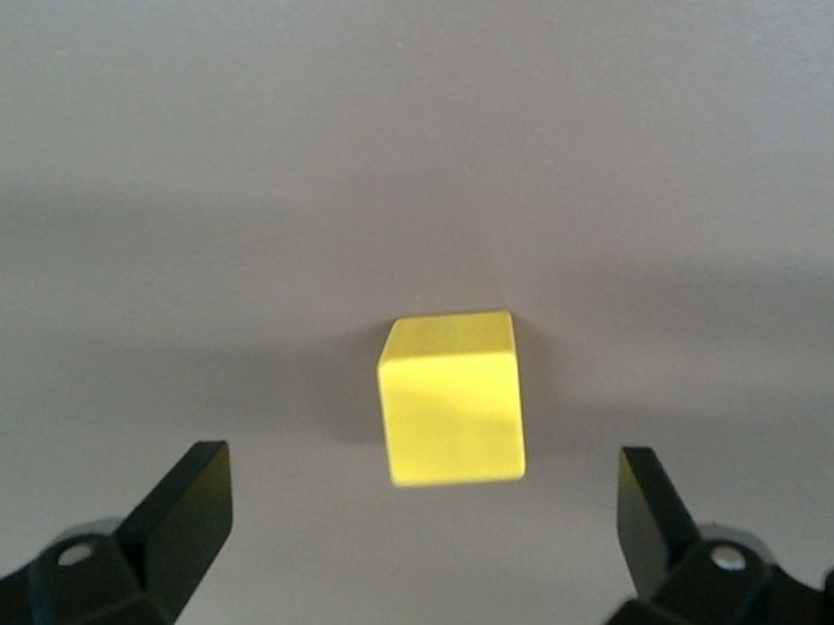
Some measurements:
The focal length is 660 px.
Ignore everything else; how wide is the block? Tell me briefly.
It measures about 51 millimeters.

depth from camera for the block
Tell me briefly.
It's about 241 millimeters away.

